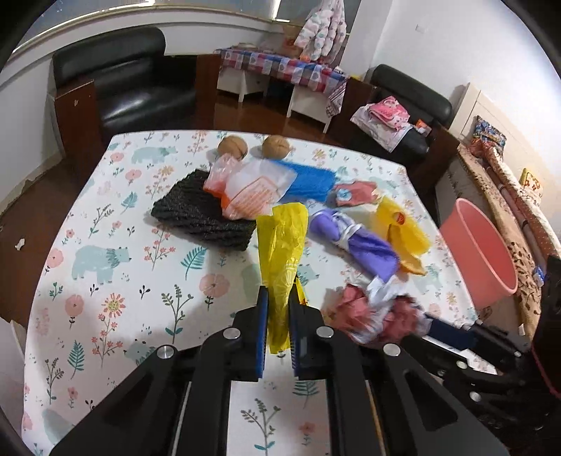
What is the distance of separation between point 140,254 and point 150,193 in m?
0.079

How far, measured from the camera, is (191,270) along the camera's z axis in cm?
16.3

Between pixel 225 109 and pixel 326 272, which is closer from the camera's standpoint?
pixel 326 272

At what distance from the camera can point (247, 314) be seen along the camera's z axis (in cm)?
9.5

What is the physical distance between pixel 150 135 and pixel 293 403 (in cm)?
36.0

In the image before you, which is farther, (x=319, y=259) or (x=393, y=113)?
(x=393, y=113)

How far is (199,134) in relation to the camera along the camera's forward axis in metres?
0.275

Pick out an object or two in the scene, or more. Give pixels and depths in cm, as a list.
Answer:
- yellow plastic bag [282,245]: 12.6 cm
- flowered worktop [105,253]: 14.8 cm

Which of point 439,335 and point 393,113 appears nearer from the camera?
point 439,335

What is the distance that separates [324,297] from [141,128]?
101.8 centimetres

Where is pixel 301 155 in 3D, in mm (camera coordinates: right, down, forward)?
(33, -121, 300)

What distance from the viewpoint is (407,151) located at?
1226 millimetres

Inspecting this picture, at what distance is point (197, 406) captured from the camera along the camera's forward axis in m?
0.044

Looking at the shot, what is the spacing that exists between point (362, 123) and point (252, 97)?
48.54 inches

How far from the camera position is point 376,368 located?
0.206 feet

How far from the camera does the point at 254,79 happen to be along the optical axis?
166.0cm

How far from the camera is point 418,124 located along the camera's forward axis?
1292 mm

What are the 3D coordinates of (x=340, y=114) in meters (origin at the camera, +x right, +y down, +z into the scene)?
(0.456, -0.907, 1.364)
